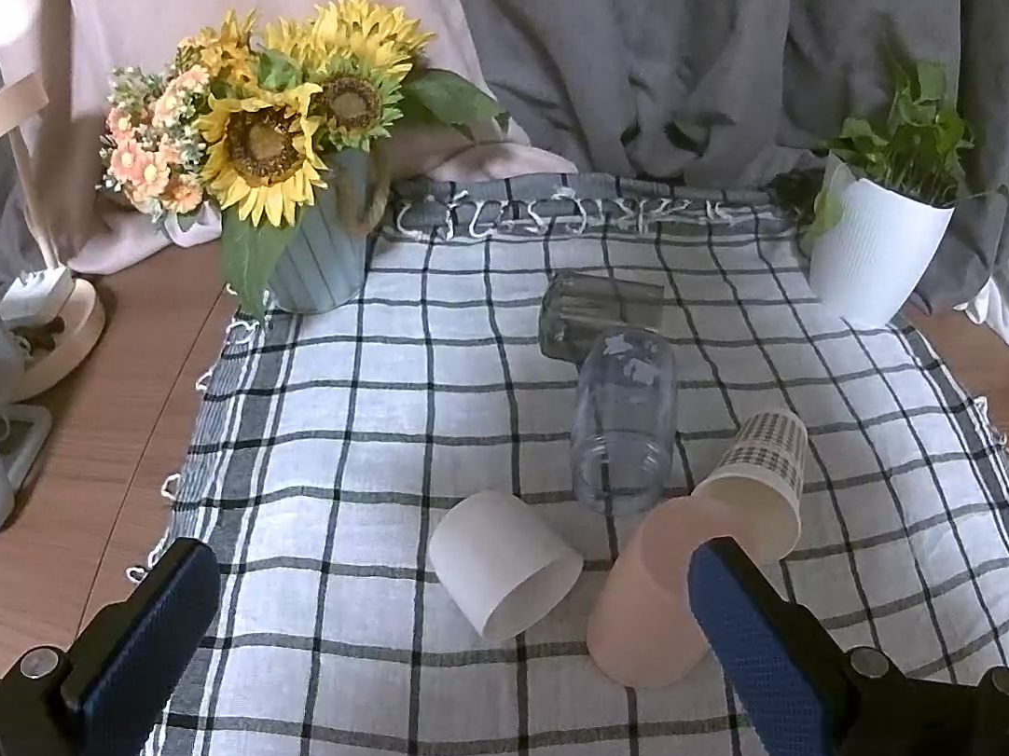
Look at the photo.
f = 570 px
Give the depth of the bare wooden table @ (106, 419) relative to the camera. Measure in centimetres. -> 45.0
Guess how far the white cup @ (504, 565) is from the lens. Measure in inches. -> 10.7
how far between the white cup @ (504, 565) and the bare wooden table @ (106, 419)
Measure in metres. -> 0.386
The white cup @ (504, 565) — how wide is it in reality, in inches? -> 2.6
